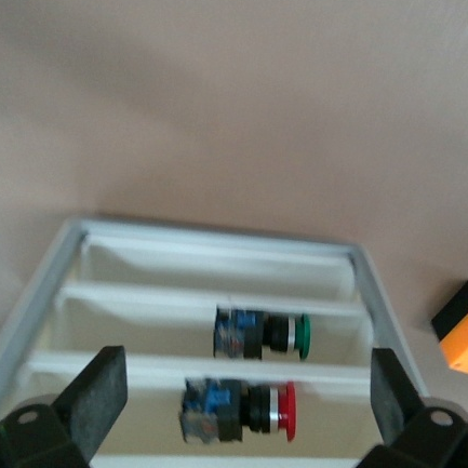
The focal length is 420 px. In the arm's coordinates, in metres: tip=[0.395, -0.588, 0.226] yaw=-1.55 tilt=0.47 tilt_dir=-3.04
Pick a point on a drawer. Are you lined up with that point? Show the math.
Drawer: pixel (174, 269)
Where the gripper would land: (249, 143)
Offset right in the picture ~ -0.077 m
Offset up in the picture ~ -0.115 m
Picture right, in the arm's axes = (cos(yaw), sin(yaw)) = (cos(-1.55), sin(-1.55)) = (0.021, -1.000)
Picture up, in the arm's axes = (-sin(yaw), cos(yaw)) = (1.000, 0.021)
Move = offset right * picture right + offset up * picture up = -0.077 * (0.021, -1.000) + (-0.115) * (1.000, 0.021) = (-0.117, 0.075) m
Goal = tip + move = (0.395, -0.588) + (-0.117, 0.075) = (0.278, -0.513) m
Distance to move = sqrt((-0.117)**2 + 0.075**2) = 0.139 m
Lined up (within 0.02 m)? 0.139 >= 0.02, so no
